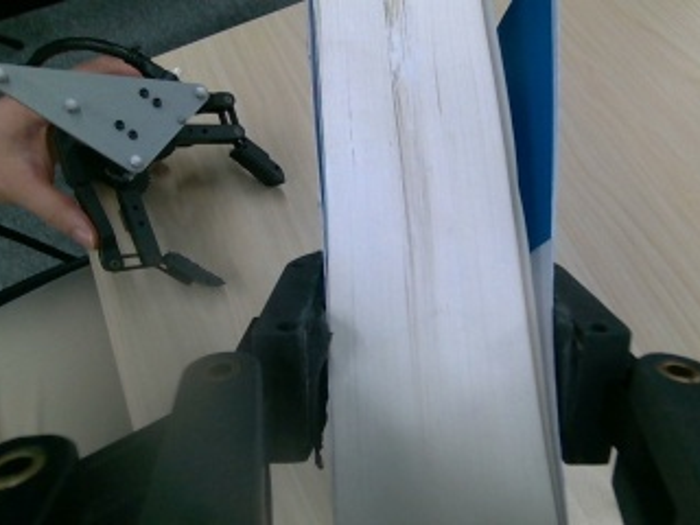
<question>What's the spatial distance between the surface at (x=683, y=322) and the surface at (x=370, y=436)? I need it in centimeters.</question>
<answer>Estimated: 31.0 centimeters.</answer>
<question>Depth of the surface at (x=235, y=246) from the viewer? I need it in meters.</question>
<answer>The depth is 0.353 meters.</answer>
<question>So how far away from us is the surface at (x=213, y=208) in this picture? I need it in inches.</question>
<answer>It's roughly 14.4 inches from the lens.</answer>
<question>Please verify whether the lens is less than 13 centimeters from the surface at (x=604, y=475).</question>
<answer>no</answer>
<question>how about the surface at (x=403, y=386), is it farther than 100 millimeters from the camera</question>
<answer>no</answer>
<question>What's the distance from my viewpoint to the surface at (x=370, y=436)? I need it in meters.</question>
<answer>Its depth is about 0.078 meters.</answer>
